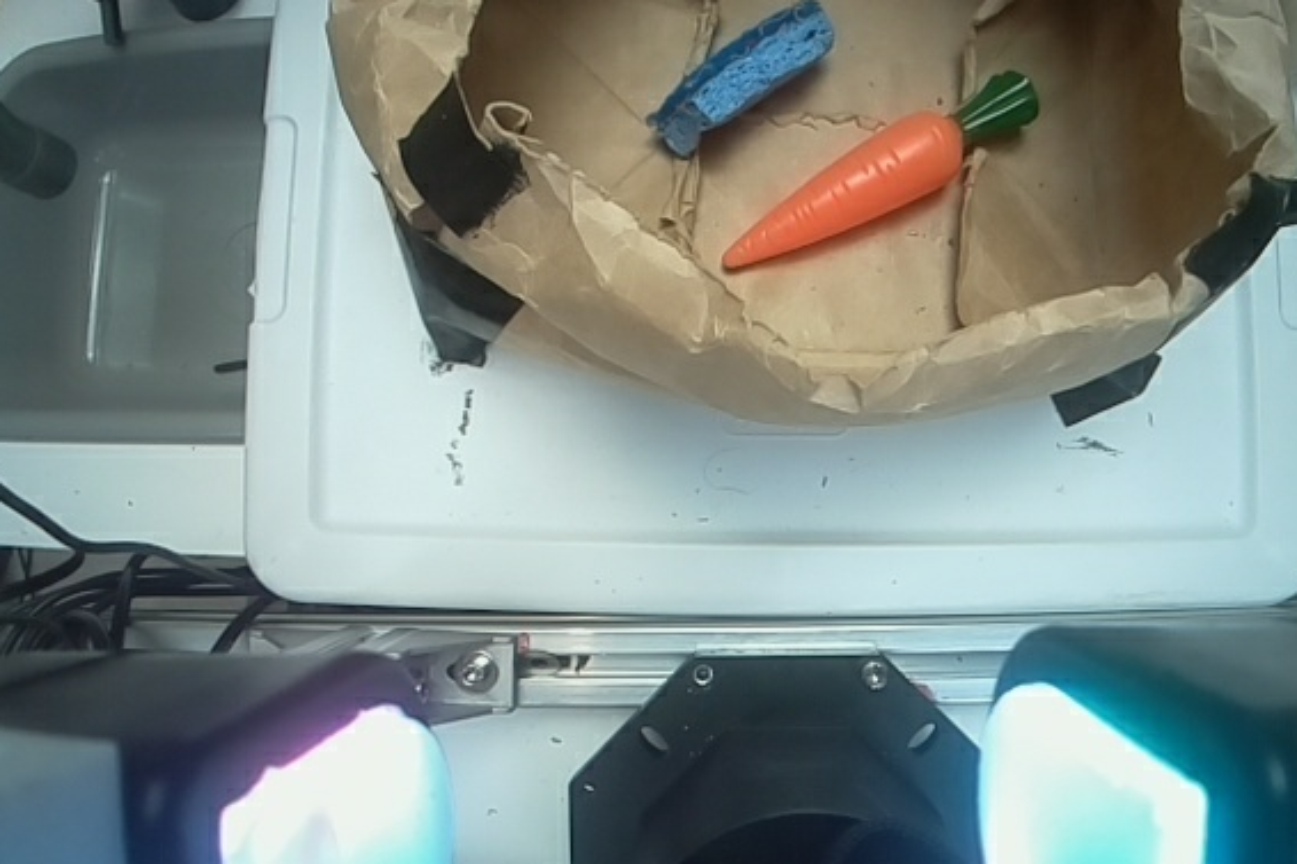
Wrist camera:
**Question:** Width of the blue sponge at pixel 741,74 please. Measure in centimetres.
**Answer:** Approx. 2.1 cm

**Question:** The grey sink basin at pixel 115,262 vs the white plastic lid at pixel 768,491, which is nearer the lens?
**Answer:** The white plastic lid

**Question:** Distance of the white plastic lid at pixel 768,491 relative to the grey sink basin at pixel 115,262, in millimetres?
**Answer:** Approx. 308 mm

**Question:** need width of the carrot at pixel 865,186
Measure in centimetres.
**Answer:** Approx. 2.7 cm

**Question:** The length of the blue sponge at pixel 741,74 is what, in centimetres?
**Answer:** Approx. 7.7 cm

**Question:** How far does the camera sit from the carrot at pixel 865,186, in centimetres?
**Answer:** Approx. 26.7 cm

